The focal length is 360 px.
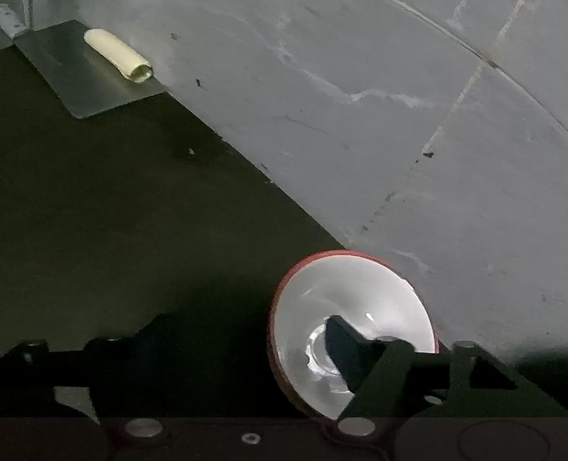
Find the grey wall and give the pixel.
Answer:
(343, 72)

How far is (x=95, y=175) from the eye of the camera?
0.238m

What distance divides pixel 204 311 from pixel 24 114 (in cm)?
24.6

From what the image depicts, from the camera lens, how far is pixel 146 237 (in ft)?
0.731

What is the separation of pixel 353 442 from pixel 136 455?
3.7 cm

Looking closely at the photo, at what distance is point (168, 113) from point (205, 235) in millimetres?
132

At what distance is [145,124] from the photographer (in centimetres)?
28.2

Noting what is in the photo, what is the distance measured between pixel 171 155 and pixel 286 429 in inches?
9.74

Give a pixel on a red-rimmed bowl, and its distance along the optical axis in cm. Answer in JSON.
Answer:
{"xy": [360, 289], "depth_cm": 18.8}

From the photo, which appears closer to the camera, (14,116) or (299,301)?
(299,301)

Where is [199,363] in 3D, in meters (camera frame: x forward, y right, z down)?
(0.187, -0.046, 0.073)

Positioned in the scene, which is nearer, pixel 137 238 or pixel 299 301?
pixel 299 301

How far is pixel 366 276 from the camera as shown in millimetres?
188

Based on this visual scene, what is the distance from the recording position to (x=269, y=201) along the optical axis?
0.880 ft

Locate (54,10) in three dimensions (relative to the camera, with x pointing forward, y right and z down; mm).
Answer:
(308, -266, -267)

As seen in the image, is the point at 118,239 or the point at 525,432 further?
the point at 118,239

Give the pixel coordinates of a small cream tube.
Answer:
(119, 55)

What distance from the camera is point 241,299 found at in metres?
0.217

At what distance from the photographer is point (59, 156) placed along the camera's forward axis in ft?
0.782

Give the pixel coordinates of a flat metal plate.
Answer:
(86, 66)

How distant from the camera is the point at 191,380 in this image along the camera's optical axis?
0.590 feet
